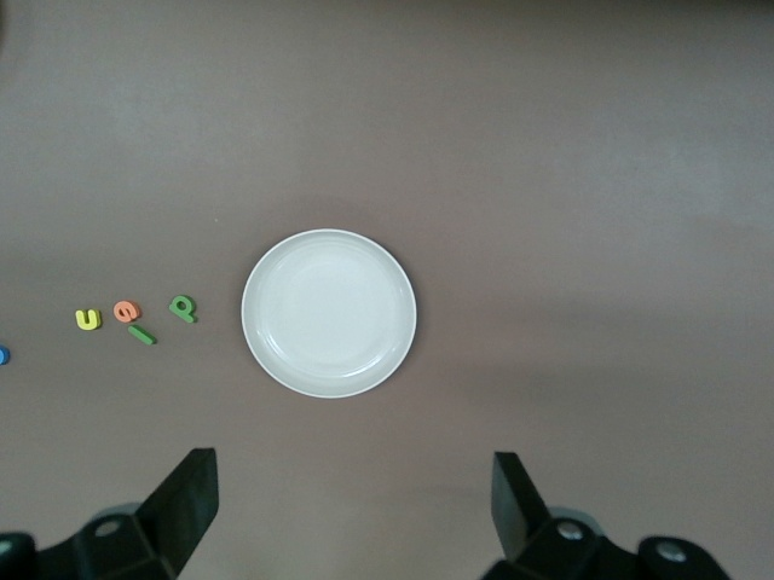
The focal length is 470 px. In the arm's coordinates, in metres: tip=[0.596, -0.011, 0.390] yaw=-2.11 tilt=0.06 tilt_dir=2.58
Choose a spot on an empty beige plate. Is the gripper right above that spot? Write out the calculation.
Empty beige plate: pixel (329, 312)
Where the gripper would land: (377, 286)
Offset right in the picture: about -0.058 m
Offset up in the picture: about -0.030 m
Picture right, in the arm's axes = (cos(yaw), sin(yaw)) = (cos(-2.11), sin(-2.11)) = (-0.513, -0.858)
Picture up, in the arm's axes = (-sin(yaw), cos(yaw)) = (0.858, -0.513)
Move = offset right * picture right + offset up * picture up = -0.058 * (-0.513, -0.858) + (-0.030) * (0.858, -0.513) = (0.004, 0.065) m
Target = tip + move = (0.596, -0.011) + (0.004, 0.065) = (0.600, 0.054) m
Distance to move = sqrt(0.004^2 + 0.065^2) = 0.065 m
Lined up (within 0.02 m)? 0.065 >= 0.02, so no
